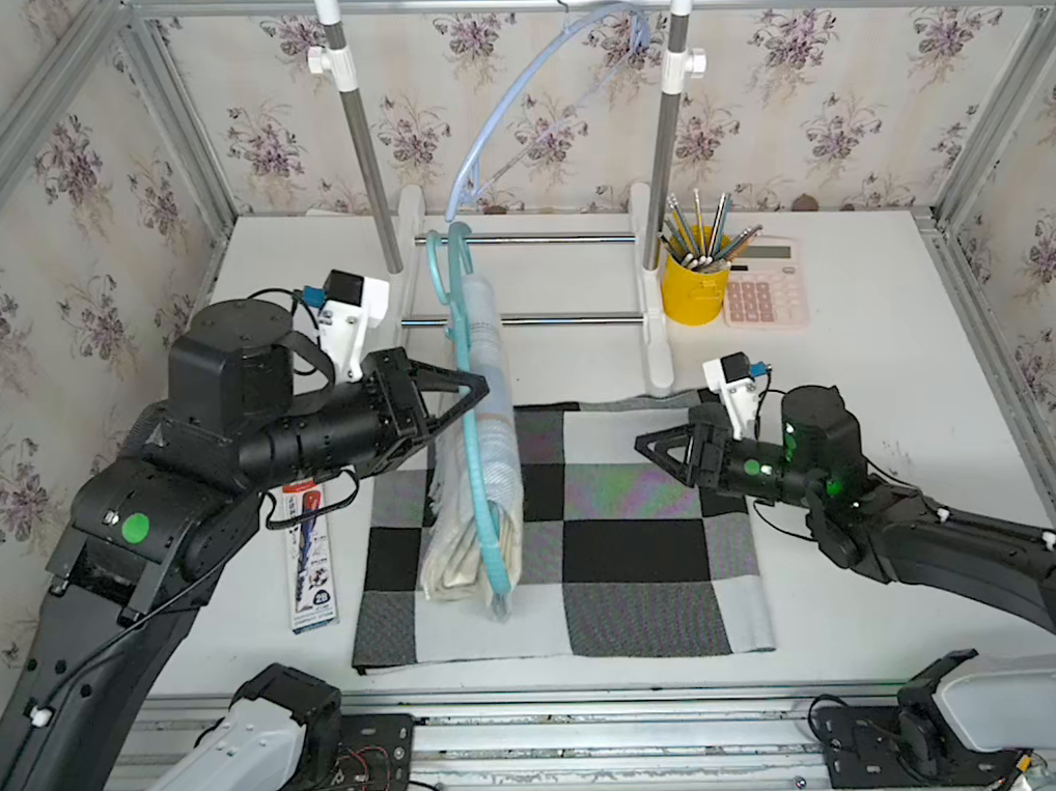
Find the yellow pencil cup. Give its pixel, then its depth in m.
(689, 297), 1.037 m
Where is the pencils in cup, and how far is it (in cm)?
(696, 245), 106.5 cm
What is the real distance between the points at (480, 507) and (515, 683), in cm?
33.9
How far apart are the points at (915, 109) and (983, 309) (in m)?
0.327
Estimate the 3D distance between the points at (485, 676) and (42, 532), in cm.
51.2
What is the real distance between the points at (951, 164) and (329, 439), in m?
1.095
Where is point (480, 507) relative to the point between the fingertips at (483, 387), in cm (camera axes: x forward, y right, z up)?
-3.1, 0.1, -8.6
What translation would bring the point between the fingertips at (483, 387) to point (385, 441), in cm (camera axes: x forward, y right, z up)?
-8.2, -5.9, -2.5
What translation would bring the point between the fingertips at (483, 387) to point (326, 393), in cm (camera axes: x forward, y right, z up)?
-8.5, -9.8, 0.7
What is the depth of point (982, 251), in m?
1.201
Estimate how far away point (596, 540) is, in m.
0.879
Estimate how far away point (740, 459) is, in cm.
75.5
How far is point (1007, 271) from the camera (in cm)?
113.7
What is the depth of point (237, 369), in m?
0.426
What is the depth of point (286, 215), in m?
1.252
